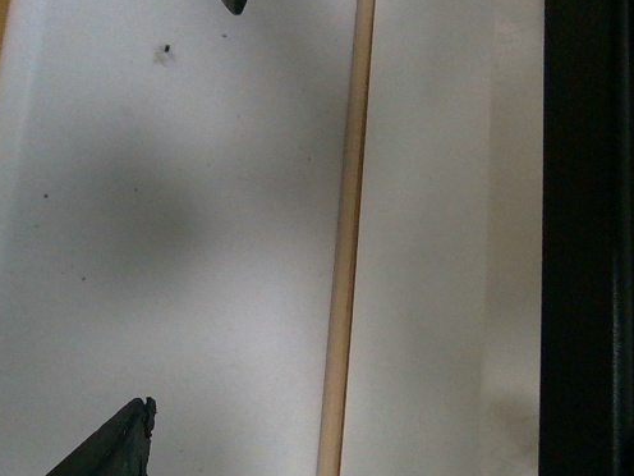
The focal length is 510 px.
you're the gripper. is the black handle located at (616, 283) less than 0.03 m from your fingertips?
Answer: Nope
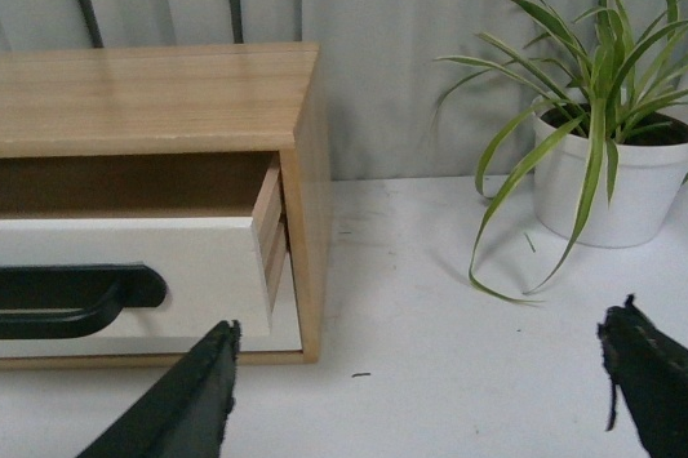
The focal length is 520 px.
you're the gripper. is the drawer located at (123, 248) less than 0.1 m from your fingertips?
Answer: Nope
